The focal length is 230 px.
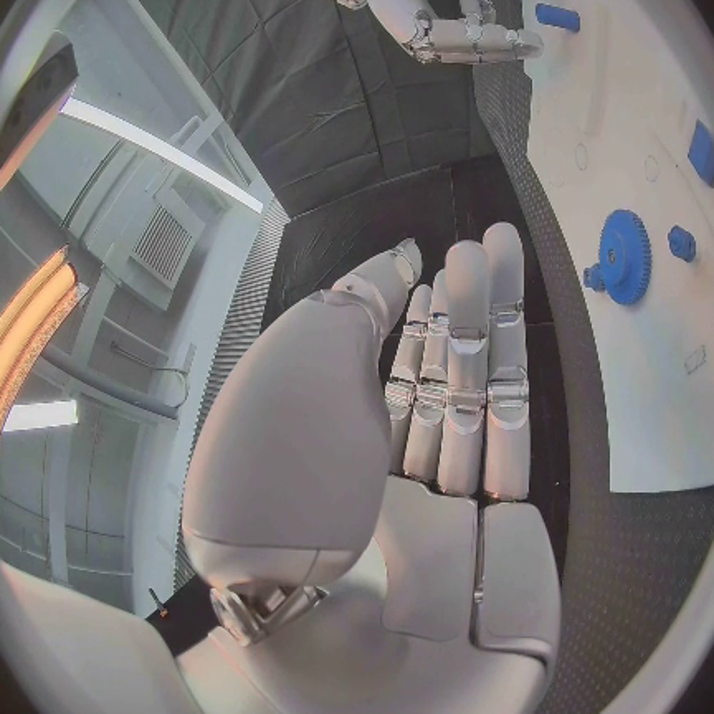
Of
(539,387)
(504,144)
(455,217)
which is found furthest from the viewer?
(455,217)

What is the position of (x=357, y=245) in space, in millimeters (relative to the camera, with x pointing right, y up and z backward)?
(4, 418, -994)

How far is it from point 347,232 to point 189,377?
4.543 feet

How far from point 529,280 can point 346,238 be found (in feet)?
2.755

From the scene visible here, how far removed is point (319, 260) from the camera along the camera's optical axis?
1.059 m

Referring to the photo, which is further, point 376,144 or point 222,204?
point 222,204

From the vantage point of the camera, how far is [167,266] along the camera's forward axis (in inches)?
52.89

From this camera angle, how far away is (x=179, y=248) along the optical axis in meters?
1.402

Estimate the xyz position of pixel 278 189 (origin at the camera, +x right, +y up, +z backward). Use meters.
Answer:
(-0.480, 0.810, -1.157)

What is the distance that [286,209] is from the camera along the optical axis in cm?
125.8

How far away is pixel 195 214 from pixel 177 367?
3.575ft

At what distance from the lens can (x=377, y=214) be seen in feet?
3.319

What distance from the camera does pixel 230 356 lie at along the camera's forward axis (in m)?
1.181

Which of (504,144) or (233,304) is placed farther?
(233,304)

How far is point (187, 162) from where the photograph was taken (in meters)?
0.975

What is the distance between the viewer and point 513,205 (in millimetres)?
762

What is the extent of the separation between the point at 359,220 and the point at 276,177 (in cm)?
57.3
